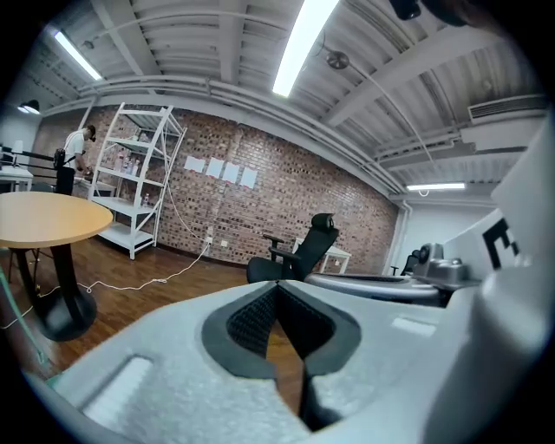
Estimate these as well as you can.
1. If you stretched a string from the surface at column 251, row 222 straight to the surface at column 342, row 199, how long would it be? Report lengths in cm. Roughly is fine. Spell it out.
One hundred ninety-one centimetres.
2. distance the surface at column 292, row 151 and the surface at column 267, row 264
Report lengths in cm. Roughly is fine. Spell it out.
One hundred ninety-two centimetres.
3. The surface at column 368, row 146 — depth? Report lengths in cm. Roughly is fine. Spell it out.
Two hundred twenty-four centimetres.
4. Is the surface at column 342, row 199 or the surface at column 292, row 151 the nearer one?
The surface at column 292, row 151.
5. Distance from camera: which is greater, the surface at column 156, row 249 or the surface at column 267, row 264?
The surface at column 156, row 249.
